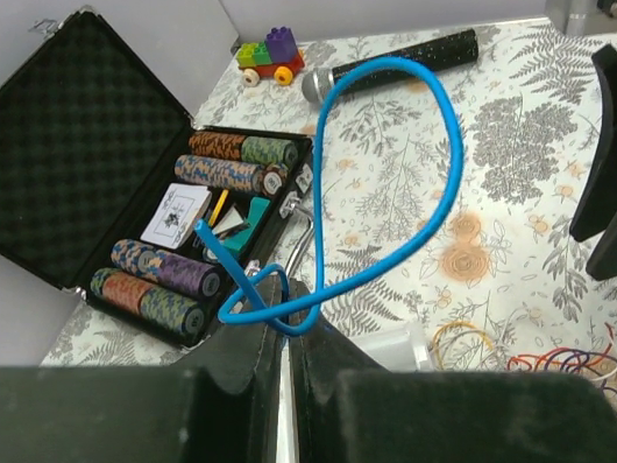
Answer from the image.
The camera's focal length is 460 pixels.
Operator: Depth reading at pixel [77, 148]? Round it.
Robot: 55 cm.
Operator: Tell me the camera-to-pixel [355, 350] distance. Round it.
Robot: 9 cm.
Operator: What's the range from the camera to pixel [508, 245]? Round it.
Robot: 44 cm.
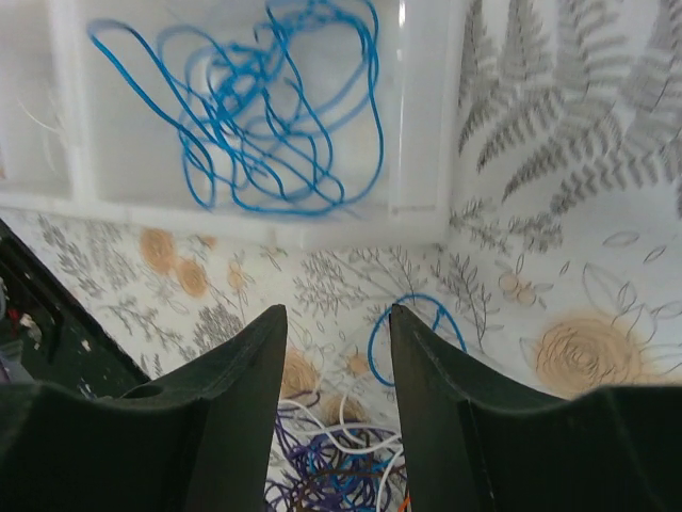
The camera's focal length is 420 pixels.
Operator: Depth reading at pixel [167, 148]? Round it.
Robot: 25 cm.
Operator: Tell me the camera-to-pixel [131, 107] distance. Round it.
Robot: 22 cm.
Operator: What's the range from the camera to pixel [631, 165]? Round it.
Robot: 17 cm.
